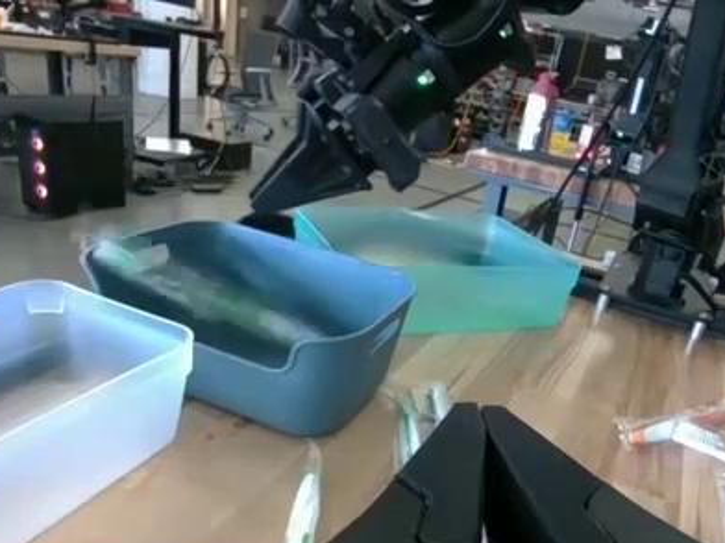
I need the approach-axis distance from the fingertips to the dark grey plastic bin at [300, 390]. [cm] Answer in JSON.
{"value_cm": 23.0}
To get my fingers lined up with the dark grey plastic bin, which way and how far do I move sideways? [cm] Answer in JSON. Count right as positive.
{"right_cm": -8.4}
